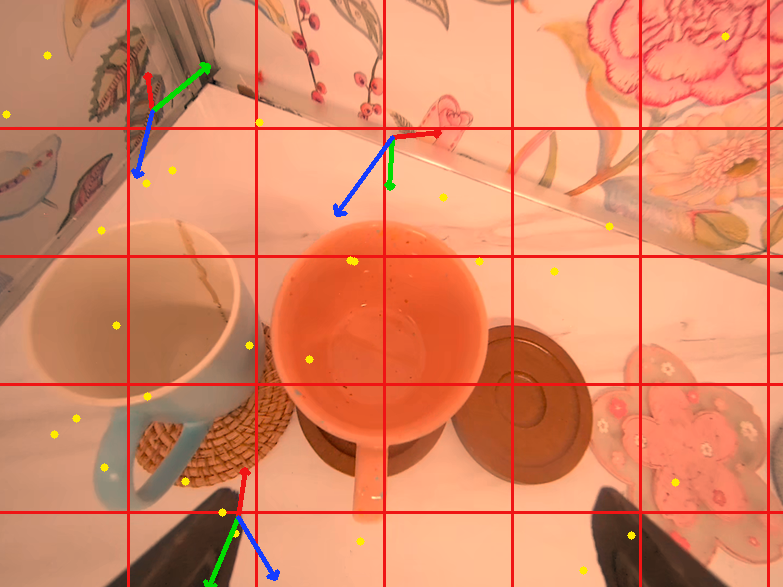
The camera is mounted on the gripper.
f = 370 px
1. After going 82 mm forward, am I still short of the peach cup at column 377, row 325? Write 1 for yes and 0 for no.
1
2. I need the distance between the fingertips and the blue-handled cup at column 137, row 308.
~192 mm
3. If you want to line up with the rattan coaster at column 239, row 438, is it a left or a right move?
left
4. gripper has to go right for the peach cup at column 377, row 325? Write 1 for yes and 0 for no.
0
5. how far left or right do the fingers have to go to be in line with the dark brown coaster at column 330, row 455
left 54 mm
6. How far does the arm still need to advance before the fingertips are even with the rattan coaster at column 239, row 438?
~116 mm
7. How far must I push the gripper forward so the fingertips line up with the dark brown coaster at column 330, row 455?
~112 mm
